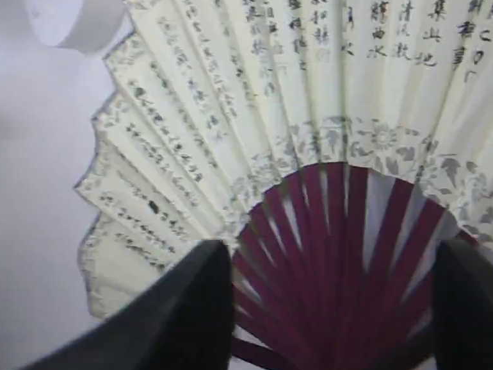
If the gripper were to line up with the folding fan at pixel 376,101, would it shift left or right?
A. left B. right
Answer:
B
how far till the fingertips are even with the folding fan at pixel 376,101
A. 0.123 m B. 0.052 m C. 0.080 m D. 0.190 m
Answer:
A
